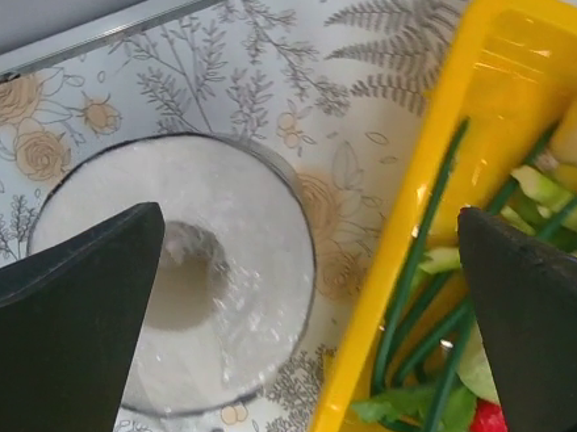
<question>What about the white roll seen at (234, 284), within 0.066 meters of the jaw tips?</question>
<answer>Yes.</answer>
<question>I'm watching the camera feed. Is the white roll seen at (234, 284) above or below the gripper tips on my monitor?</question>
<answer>Below.</answer>
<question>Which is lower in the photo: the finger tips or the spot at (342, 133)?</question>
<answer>The finger tips.</answer>
